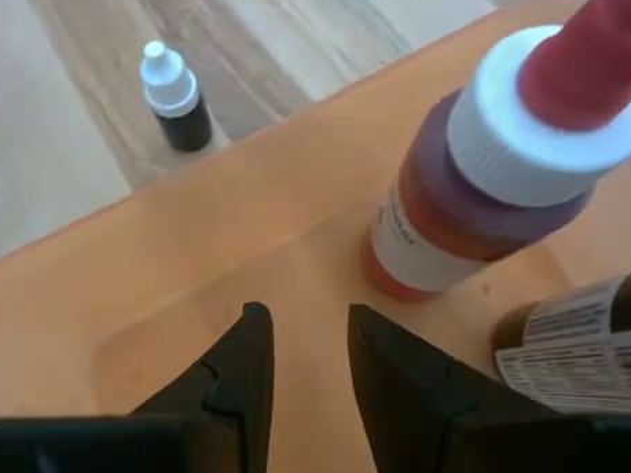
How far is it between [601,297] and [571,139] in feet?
0.168

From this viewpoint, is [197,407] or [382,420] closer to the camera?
[197,407]

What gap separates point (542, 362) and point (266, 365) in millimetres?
84

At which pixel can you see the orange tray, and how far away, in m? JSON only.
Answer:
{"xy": [102, 310], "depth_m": 0.155}

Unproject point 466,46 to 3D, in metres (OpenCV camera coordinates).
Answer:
(0.064, -0.081, 0.199)

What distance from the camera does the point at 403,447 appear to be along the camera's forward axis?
0.075 metres

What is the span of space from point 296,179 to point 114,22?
0.114 meters

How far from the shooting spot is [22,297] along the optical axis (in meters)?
0.154

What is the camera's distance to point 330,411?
14.9 cm

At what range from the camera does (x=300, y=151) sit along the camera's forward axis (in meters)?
0.179

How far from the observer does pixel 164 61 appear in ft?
0.449

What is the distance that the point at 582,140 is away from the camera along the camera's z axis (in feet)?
0.241

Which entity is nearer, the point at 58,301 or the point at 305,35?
the point at 58,301

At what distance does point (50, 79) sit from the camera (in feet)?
0.605

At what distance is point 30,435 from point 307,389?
125 mm

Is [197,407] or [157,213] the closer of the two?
[197,407]

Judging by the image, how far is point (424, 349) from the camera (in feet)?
0.267

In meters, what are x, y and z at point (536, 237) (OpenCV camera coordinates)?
(0.042, 0.000, 0.091)

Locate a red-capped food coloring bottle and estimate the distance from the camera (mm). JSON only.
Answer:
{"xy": [487, 186], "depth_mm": 83}
